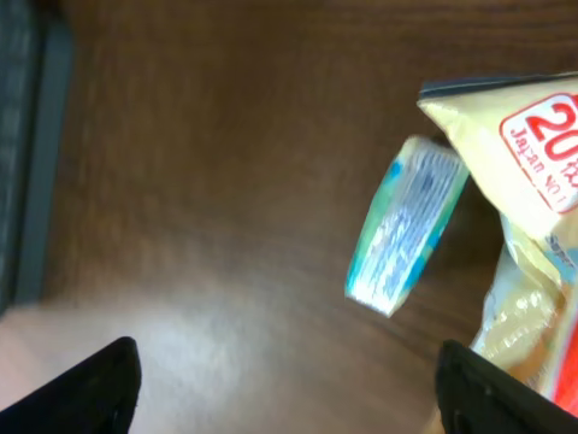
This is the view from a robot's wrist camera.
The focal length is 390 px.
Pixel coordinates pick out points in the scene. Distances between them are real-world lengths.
The distance separating the spot at pixel (167, 158) and the spot at pixel (172, 63) is roughly 0.078 m.
Ranking the spot at pixel (190, 200) and the spot at pixel (336, 274) by depth, the farther comes out as the spot at pixel (190, 200).
Of the spot at pixel (490, 205) and the spot at pixel (413, 250), the one nearer the lens is the spot at pixel (413, 250).
From the lens, the spot at pixel (172, 63) is about 0.318 m away.
